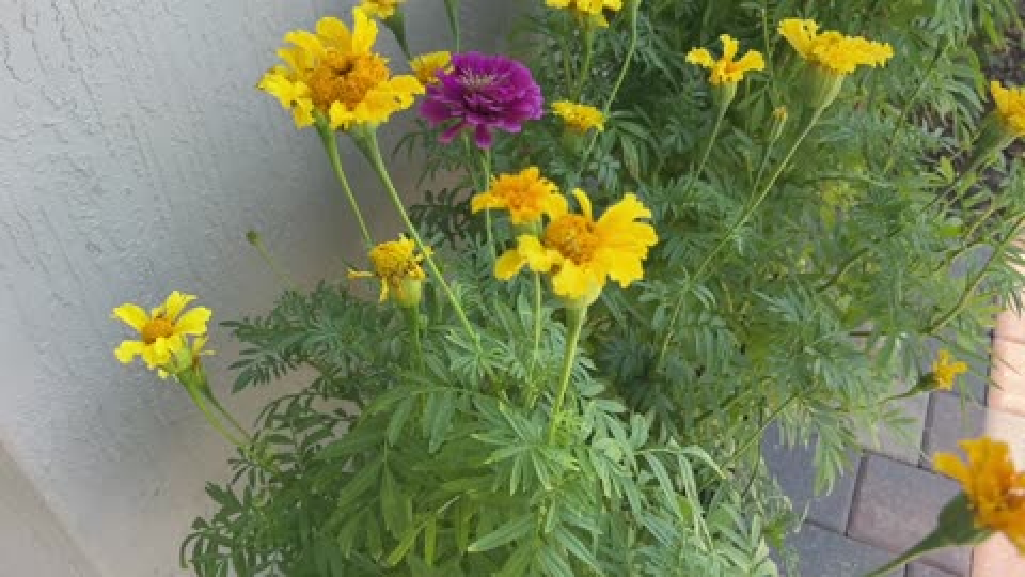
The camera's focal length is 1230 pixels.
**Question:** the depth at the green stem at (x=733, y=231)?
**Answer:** About 65.8 centimeters from the camera.

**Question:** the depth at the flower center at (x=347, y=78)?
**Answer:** About 47.3 centimeters from the camera.

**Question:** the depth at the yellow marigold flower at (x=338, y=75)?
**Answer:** About 47.6 centimeters from the camera.

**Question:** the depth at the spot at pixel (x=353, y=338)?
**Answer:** About 61.6 centimeters from the camera.

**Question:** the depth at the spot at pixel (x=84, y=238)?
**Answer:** About 59.0 centimeters from the camera.

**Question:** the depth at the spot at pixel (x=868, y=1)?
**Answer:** About 75.8 centimeters from the camera.

